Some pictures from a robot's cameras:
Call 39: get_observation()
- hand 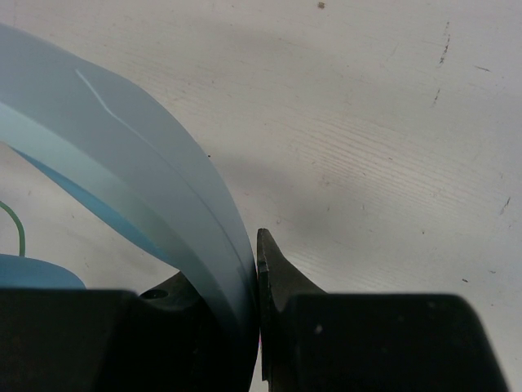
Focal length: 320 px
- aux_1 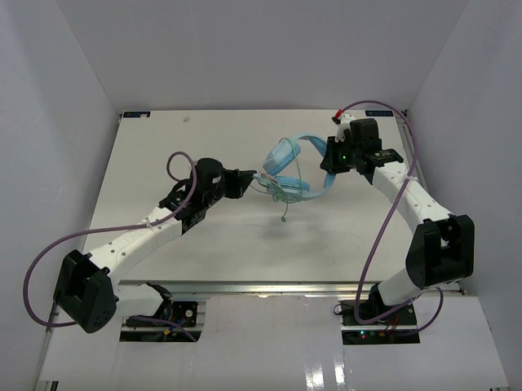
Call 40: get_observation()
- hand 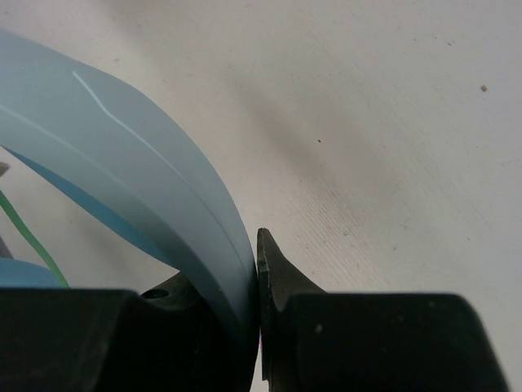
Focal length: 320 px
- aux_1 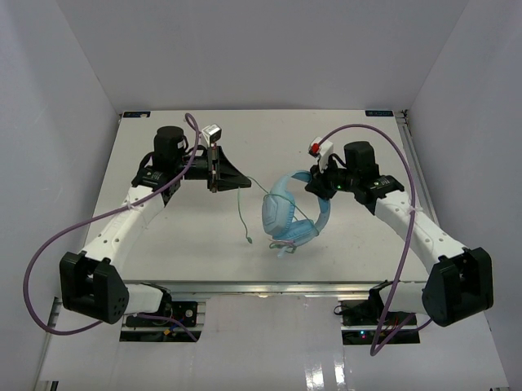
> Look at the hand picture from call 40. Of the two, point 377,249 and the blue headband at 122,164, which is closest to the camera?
The blue headband at 122,164 is in front.
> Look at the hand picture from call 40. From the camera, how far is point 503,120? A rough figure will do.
Somewhere near 31 centimeters.
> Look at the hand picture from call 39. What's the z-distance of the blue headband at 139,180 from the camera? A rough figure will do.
Close to 6 centimeters.
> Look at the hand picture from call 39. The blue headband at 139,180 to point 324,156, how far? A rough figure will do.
Around 24 centimeters.
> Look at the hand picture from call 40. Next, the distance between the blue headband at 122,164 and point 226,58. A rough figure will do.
roughly 30 centimeters
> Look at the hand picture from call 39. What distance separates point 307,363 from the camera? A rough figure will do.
Depth: 3 centimeters.
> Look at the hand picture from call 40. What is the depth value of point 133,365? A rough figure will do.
Close to 4 centimeters.
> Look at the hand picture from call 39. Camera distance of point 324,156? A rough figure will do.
Maybe 29 centimeters.
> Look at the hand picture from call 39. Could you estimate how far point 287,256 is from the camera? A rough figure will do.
Approximately 30 centimeters.
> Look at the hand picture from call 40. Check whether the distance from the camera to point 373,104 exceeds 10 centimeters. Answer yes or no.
Yes
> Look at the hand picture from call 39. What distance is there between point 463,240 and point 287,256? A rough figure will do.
approx 15 centimeters
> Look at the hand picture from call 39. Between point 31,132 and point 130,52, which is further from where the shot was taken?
Point 130,52.
